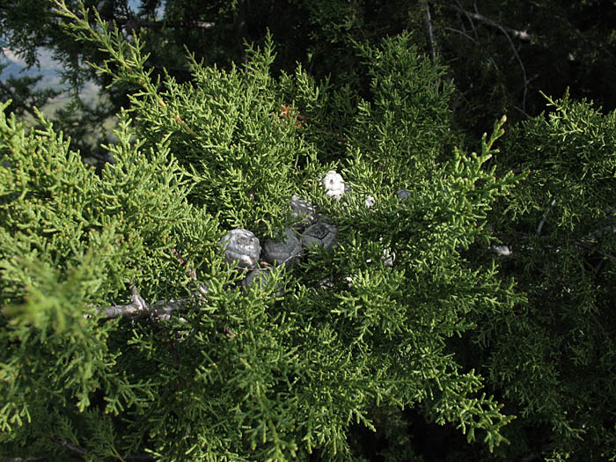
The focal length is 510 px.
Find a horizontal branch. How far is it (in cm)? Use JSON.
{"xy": [495, 24], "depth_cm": 54.8}
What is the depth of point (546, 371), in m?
0.402
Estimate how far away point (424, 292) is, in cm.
33.6
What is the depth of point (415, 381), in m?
0.336
